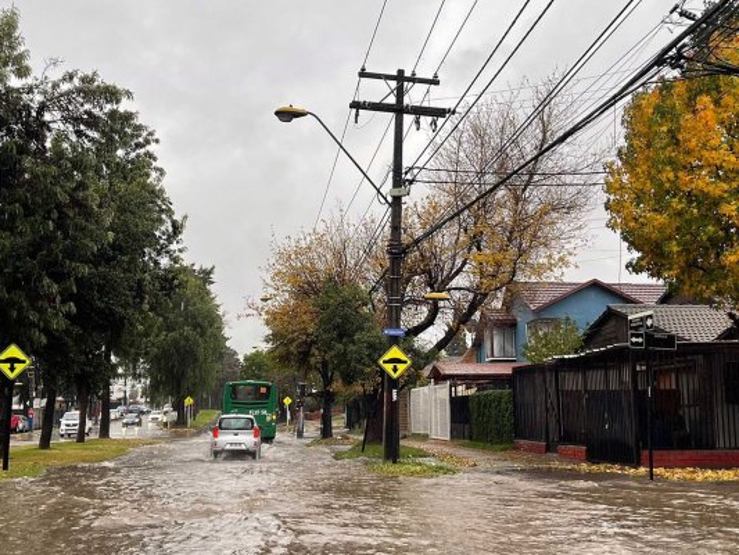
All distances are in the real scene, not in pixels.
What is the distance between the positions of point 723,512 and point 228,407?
113 feet

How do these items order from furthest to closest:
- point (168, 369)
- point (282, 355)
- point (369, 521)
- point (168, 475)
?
point (168, 369), point (282, 355), point (168, 475), point (369, 521)

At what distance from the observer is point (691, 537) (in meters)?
10.8

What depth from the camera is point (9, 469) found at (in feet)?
74.4

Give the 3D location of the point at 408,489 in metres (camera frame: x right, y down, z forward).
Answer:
(0.80, 4.39, 17.13)

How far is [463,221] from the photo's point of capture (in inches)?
1180

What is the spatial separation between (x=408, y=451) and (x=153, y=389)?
140 feet

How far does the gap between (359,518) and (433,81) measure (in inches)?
603

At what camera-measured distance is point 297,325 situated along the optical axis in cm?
3950

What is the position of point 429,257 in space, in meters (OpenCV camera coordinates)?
(2.20, -0.74, 30.56)

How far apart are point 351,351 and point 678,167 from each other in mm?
14374

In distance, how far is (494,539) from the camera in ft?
35.1

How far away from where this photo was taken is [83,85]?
76.5ft

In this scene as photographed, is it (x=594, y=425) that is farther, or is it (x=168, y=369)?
(x=168, y=369)

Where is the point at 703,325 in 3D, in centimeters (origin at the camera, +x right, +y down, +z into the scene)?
(1050, 150, 2613)

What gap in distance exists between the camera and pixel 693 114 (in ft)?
58.0

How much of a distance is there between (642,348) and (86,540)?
12911 millimetres

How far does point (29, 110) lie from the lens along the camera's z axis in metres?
21.9

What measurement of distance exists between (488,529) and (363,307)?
20786mm

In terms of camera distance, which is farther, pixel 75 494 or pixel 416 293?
pixel 416 293

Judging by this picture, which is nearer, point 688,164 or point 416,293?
point 688,164

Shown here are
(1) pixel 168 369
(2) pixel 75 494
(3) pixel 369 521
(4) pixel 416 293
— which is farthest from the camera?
(1) pixel 168 369

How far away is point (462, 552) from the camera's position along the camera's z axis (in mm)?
9679
